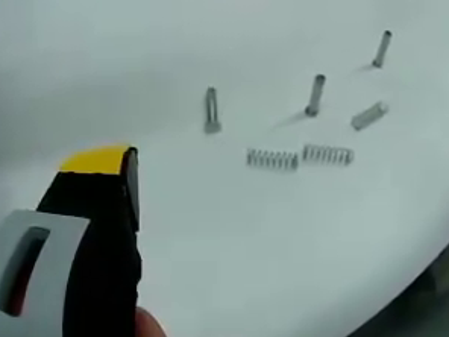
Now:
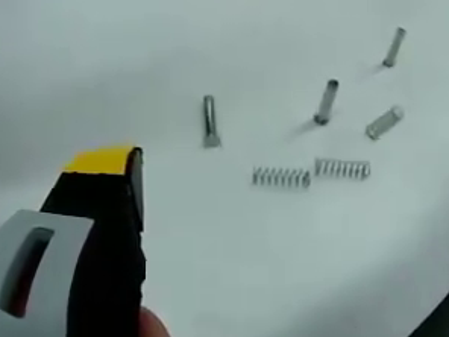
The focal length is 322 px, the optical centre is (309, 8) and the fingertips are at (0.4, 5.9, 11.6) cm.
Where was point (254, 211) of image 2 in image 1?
[246, 190]
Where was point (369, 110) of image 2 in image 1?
[355, 104]
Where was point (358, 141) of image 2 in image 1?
[344, 131]
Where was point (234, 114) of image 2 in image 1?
[233, 105]
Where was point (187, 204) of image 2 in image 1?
[188, 182]
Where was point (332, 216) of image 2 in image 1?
[317, 197]
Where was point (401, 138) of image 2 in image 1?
[386, 131]
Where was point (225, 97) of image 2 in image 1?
[225, 89]
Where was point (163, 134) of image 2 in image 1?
[168, 122]
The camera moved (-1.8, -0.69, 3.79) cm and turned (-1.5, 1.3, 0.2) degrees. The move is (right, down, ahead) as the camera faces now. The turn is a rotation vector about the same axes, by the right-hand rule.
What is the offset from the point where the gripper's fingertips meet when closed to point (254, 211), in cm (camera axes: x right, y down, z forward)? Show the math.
Same point in image 1: (246, 190)
Lens distortion: too large to triangulate
Depth by eye: about 22.9 cm
Right of the camera: about -4.6 cm
Down from the camera: about 17.1 cm
Offset = (right, down, depth) - fingertips = (-4.6, 17.1, 22.9) - (0.4, 5.9, 11.6) = (-5.0, 11.2, 11.3) cm
Between the fingers? no
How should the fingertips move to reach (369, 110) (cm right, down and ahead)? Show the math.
Same point in image 1: (355, 104)
Lens distortion: too large to triangulate
Depth by eye: about 35.4 cm
Right of the camera: about 6.9 cm
Down from the camera: about 11.7 cm
Offset = (right, down, depth) - fingertips = (6.9, 11.7, 35.4) - (0.4, 5.9, 11.6) = (6.5, 5.8, 23.8) cm
Between the fingers? no
